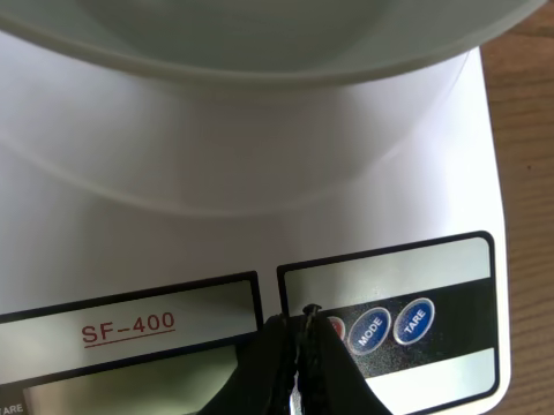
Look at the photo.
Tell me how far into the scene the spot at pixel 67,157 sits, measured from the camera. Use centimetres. 8.8 centimetres.
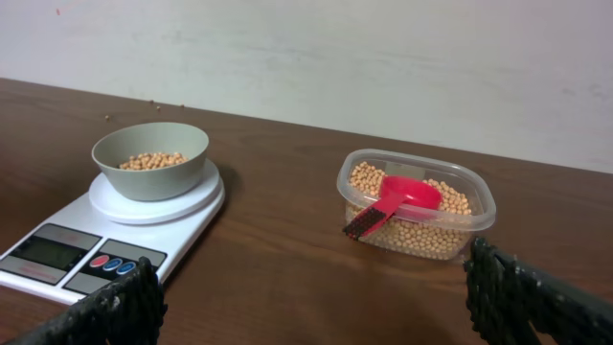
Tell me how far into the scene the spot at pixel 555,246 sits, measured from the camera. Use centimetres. 37.4 centimetres.
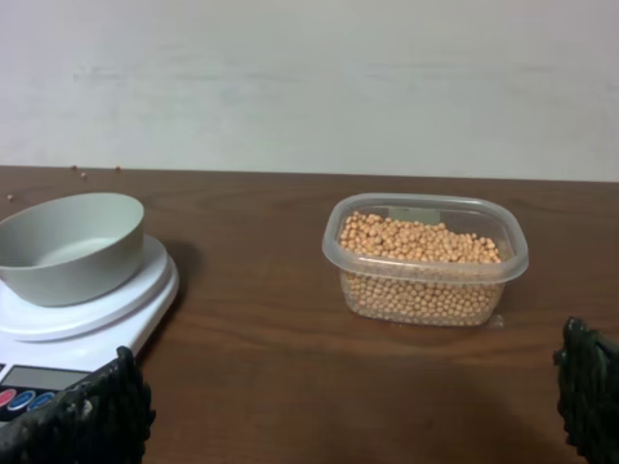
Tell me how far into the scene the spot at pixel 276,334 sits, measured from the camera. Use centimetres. 35.1 centimetres.
